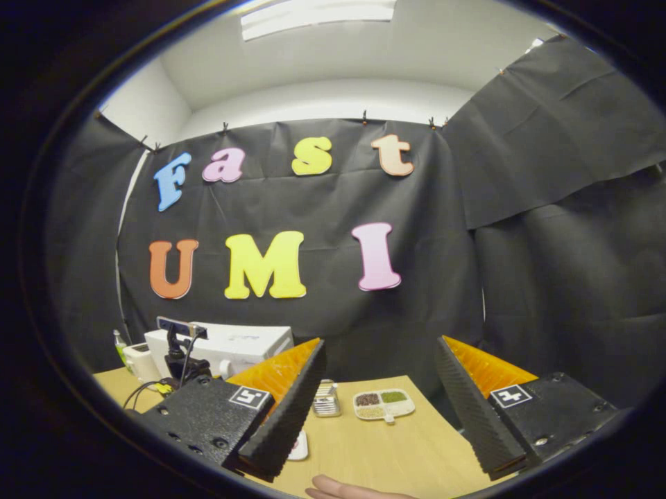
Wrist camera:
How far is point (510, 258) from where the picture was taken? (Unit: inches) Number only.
23.0
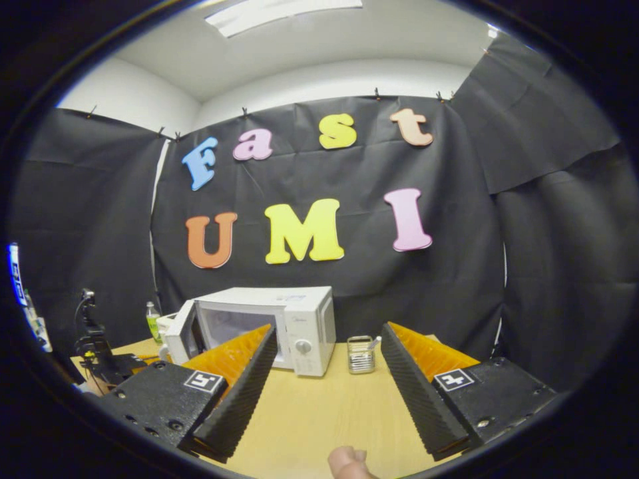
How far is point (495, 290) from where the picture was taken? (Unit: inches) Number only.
26.5
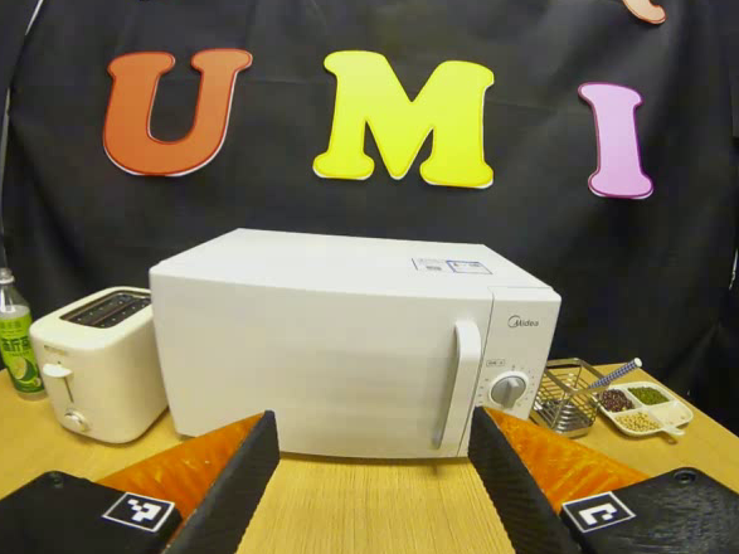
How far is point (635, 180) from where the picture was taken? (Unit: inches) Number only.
26.1
